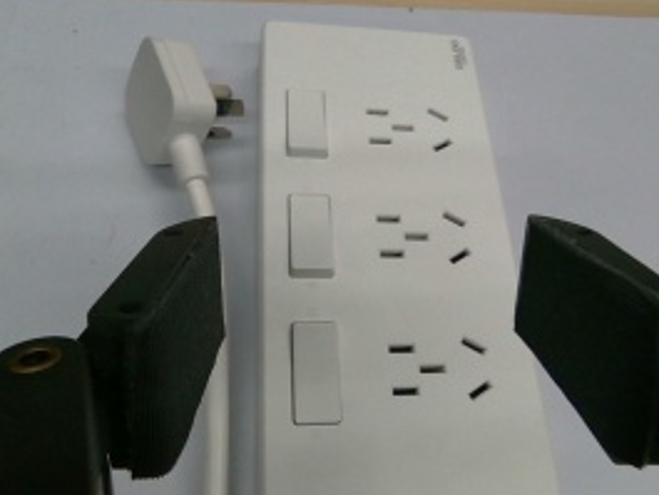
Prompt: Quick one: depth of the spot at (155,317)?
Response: 7.5cm.

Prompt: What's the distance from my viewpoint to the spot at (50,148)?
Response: 20.0cm.

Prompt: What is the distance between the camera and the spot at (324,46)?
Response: 20.7cm.

